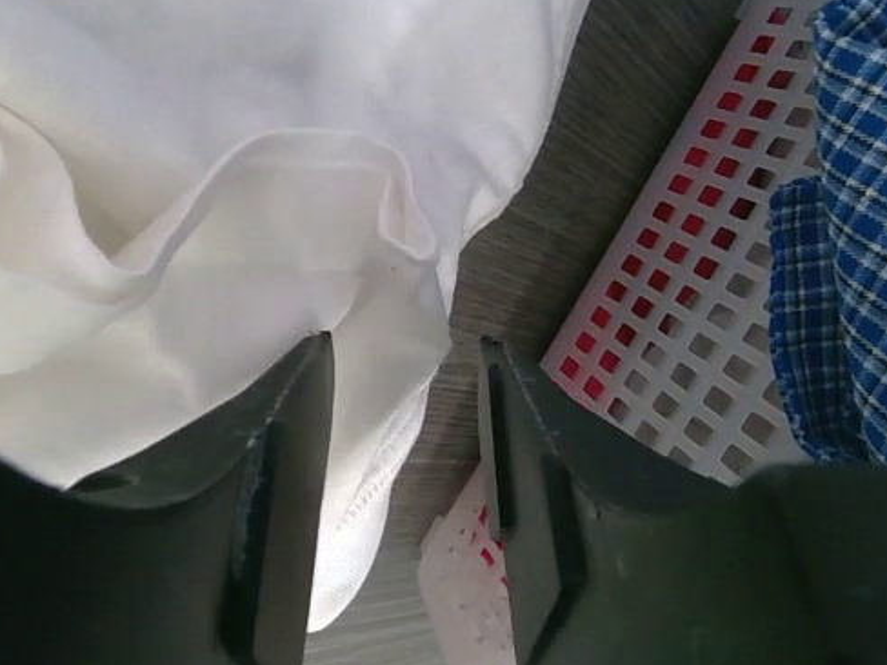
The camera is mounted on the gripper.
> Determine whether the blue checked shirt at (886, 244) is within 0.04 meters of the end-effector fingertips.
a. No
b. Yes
a
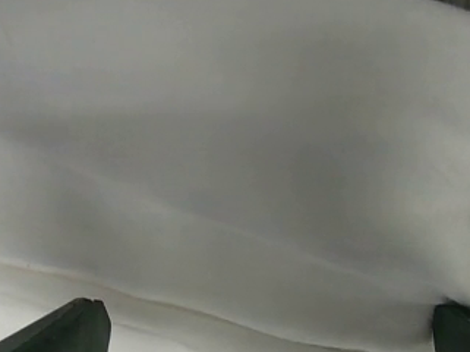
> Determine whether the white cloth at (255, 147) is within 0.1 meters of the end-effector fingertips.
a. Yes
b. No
a
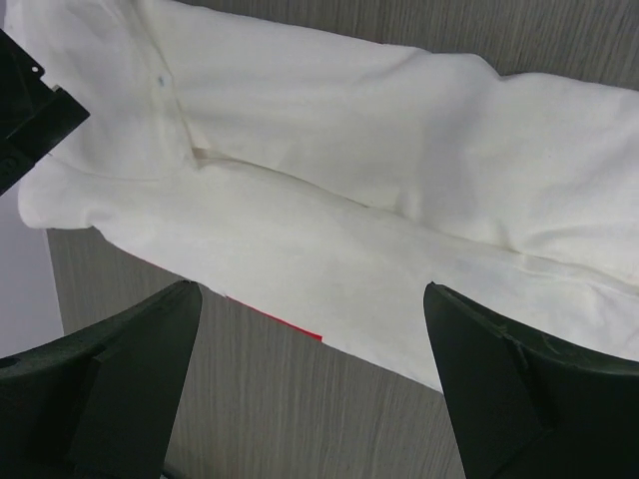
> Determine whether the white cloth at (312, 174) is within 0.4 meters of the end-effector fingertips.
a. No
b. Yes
b
